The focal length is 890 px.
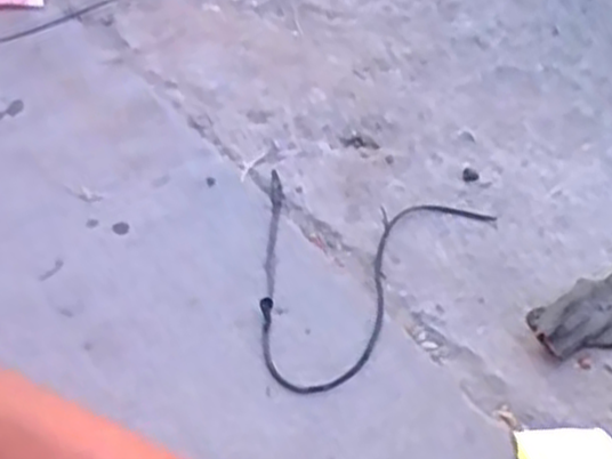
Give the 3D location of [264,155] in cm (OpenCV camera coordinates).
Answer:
(-4.8, -8.7, 105.7)

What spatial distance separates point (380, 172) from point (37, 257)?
0.395 meters

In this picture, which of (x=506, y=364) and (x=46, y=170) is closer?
(x=506, y=364)

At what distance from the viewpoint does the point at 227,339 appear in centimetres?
89.6

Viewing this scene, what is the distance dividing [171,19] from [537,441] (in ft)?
2.386

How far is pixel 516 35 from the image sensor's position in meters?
1.240

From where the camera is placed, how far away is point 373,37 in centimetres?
120.2

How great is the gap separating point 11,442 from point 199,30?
3.176 ft

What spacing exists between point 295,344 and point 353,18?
0.516 metres

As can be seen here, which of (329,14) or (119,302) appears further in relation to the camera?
(329,14)

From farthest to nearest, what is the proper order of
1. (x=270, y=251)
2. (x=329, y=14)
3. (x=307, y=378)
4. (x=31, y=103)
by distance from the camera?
(x=329, y=14) > (x=31, y=103) > (x=270, y=251) > (x=307, y=378)

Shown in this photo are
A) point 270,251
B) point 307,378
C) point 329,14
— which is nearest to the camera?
point 307,378

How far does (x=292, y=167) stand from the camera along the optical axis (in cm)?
104.9

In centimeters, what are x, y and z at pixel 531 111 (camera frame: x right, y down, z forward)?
(29.5, -15.5, 115.3)

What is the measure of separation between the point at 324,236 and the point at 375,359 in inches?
6.29

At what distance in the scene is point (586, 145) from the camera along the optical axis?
3.625 ft

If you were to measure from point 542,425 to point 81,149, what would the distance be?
23.12 inches

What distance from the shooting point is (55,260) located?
3.109 feet

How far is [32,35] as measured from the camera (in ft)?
3.869

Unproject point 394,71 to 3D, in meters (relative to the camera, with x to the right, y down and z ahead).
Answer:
(0.117, -0.208, 1.171)

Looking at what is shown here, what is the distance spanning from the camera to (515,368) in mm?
885

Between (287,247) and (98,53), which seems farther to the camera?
(98,53)

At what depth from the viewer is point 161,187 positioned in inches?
39.79
